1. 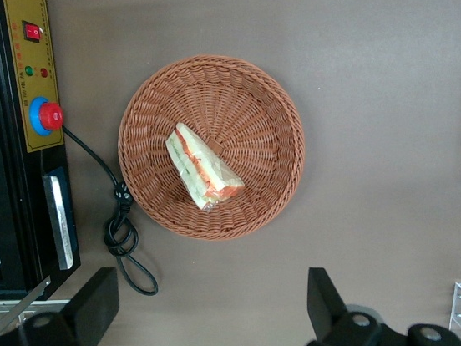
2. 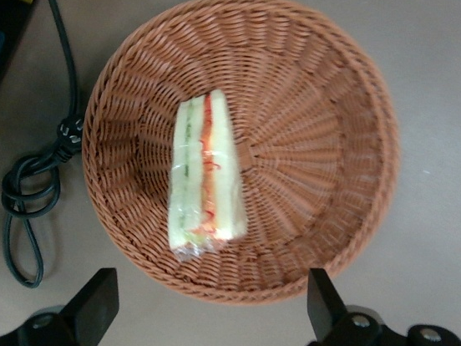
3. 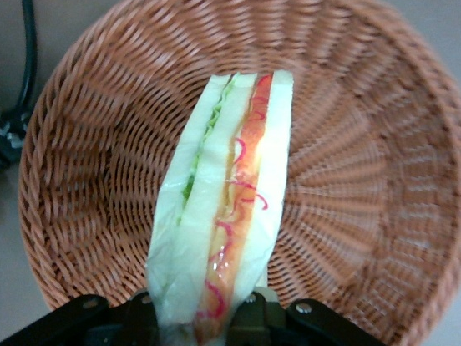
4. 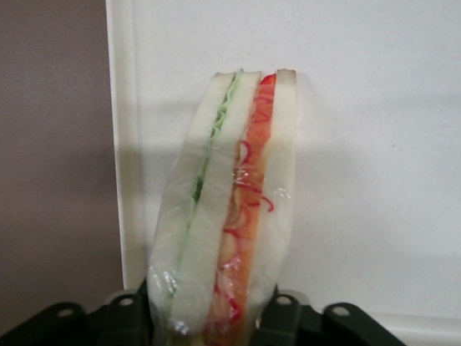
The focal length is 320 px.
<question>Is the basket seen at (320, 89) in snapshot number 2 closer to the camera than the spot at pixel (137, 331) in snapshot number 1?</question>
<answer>yes</answer>
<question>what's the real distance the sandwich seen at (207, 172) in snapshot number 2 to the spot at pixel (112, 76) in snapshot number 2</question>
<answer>4.9 inches</answer>
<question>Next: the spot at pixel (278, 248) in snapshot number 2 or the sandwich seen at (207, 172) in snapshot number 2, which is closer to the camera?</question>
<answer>the sandwich seen at (207, 172) in snapshot number 2</answer>
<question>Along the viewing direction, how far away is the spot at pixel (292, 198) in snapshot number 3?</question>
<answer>9.6 inches</answer>
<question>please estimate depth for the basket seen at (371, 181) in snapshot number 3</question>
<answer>9.5 inches</answer>
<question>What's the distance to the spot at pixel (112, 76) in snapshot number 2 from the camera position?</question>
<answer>11.4 inches</answer>
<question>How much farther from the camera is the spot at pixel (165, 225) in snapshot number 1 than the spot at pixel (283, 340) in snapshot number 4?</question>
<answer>17.8 inches</answer>
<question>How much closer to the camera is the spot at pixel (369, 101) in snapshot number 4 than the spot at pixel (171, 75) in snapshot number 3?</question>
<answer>2.4 inches</answer>
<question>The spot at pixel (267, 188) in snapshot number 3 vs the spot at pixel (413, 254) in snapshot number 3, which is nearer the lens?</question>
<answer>the spot at pixel (267, 188) in snapshot number 3</answer>
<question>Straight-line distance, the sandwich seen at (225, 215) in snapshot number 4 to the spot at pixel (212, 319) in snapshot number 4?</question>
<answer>1.5 inches</answer>
